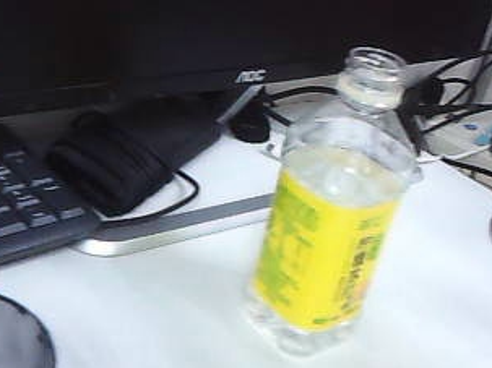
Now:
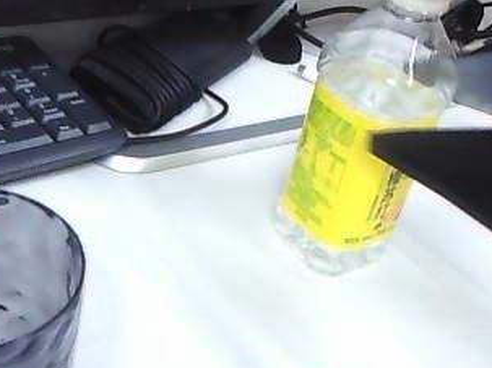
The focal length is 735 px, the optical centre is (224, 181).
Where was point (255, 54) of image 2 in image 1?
[226, 134]
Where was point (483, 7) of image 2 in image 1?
[443, 83]
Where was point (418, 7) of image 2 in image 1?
[372, 100]
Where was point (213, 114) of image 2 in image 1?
[185, 194]
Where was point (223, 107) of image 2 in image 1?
[194, 188]
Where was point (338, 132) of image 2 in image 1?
[302, 216]
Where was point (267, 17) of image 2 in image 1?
[235, 99]
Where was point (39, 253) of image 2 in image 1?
[12, 348]
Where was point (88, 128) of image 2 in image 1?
[62, 214]
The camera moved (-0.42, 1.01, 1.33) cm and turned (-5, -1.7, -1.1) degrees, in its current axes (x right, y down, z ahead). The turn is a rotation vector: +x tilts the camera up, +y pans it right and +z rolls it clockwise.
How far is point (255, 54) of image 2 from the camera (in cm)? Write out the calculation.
Match in image 1: (226, 134)
Lens distortion: small
With the camera's turn undone = (226, 134) rotated by (5, 1.7, 1.1) degrees = (249, 69)
Shift in y = 69 − 54 = 15 px
Pixels from centre = 69 − 181 = -112 px
Depth = (focal length × move down − pixels from centre × move ahead) ÷ shift = (735 × 1.01 − (-112) × 1.33) ÷ 15 = (742.35 − (-148.96)) ÷ 15 = 891.31 ÷ 15 = 59.4 cm
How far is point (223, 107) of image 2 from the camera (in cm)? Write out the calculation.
Match in image 1: (194, 188)
Lens distortion: small
With the camera's turn undone = (194, 188) rotated by (5, 1.7, 1.1) degrees = (216, 123)
Shift in y = 123 − 107 = 16 px
Pixels from centre = 123 − 181 = -58 px
Depth = (focal length × move down − pixels from centre × move ahead) ÷ shift = (735 × 1.01 − (-58) × 1.33) ÷ 16 = (742.35 − (-77.14)) ÷ 16 = 819.49 ÷ 16 = 51.2 cm
